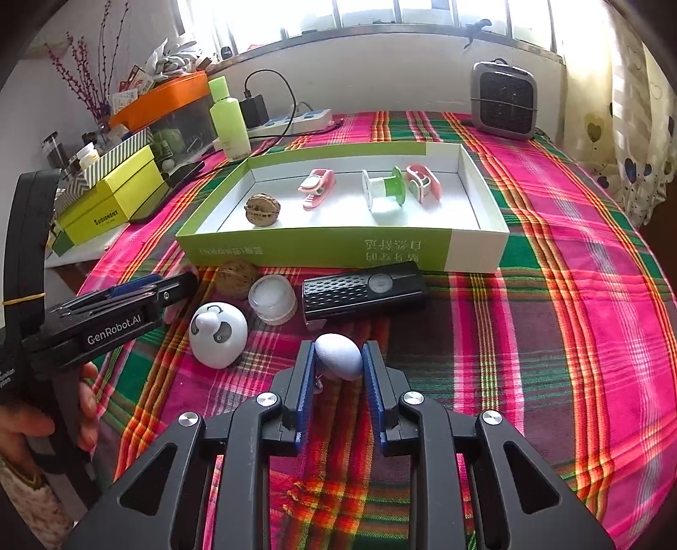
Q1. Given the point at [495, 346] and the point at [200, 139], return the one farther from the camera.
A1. point at [200, 139]

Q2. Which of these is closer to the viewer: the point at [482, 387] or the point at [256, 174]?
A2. point at [482, 387]

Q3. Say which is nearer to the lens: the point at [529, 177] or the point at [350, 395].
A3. point at [350, 395]

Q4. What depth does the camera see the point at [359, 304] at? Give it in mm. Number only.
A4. 132

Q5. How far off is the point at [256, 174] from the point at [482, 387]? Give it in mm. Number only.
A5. 308

